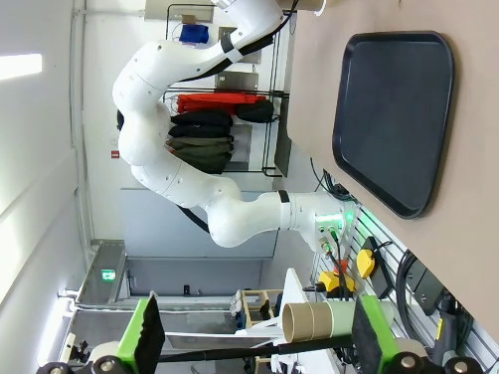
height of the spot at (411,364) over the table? Its height is 248 mm.
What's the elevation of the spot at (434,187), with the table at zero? It's 0 mm up.
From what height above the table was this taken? The camera is at 312 mm.
